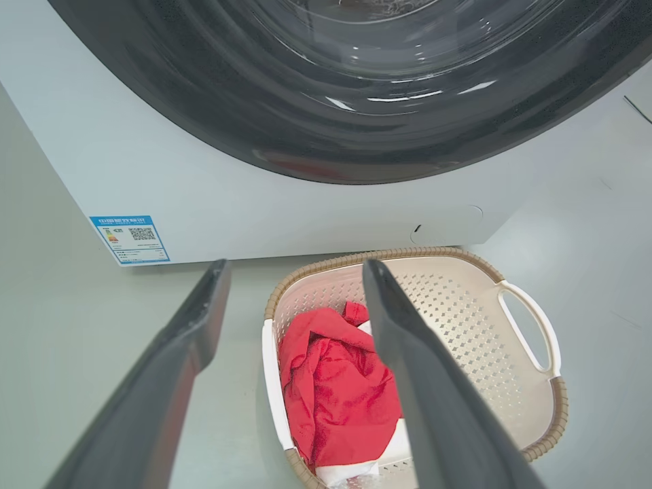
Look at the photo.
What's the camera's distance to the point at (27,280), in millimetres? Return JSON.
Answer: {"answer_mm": 438}
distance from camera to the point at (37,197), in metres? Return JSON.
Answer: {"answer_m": 0.519}
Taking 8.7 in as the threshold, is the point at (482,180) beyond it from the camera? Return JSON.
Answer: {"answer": true}
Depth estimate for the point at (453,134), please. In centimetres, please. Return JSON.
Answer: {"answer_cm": 32.5}
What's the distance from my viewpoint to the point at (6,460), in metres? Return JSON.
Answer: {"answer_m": 0.314}
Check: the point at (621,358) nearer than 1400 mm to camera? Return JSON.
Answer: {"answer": true}
